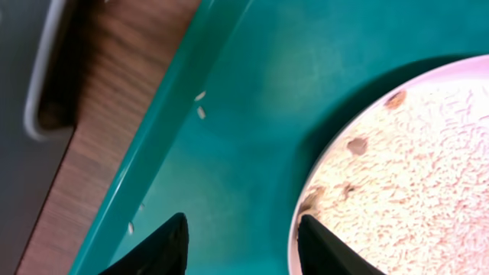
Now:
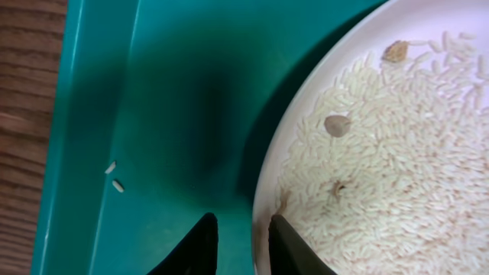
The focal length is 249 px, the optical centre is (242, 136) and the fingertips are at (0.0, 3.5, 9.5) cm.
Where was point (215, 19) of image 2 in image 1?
out of view
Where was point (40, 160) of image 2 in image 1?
[143, 72]
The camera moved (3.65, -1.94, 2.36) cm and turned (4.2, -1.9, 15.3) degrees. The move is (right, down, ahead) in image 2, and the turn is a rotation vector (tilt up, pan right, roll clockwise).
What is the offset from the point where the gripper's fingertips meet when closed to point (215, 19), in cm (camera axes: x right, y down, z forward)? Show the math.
In image 1: out of view, so can't triangulate
Estimated depth ≈ 10.1 cm
Right of the camera = (x − centre x) × depth / focal length = (215 − 242) × 10.1 / 249 = -1.1 cm
Down from the camera = (y − centre y) × depth / focal length = (19 − 136) × 10.1 / 249 = -4.7 cm
From the fingertips = (right, down, depth) − fingertips = (-1.1, -4.7, 10.1) − (0.0, 3.5, 9.5) = (-1.1, -8.2, 0.6) cm
Between the fingers? no
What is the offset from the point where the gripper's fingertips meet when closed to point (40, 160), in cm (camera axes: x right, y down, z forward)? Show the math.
In image 1: (143, 72)
Lens distortion: small
Without the rotation = (143, 72) rotated by (-4.2, 1.9, -15.3) degrees = (143, 118)
Parallax in x = 143 − 40 = 103 px
Pixels from centre = 143 − 242 = -99 px
Depth = (focal length × move right − pixels from centre × move ahead) / parallax = (249 × 3.65 − (-99) × 2.36) / 103 = (908.85 − (-233.64)) / 103 = 1142.49 / 103 = 11.1 cm
Right of the camera ≈ -9.2 cm
Down from the camera ≈ 1.1 cm
From the fingertips = (right, down, depth) − fingertips = (-9.2, 1.1, 11.1) − (0.0, 3.5, 9.5) = (-9.2, -2.4, 1.6) cm
Between the fingers? no
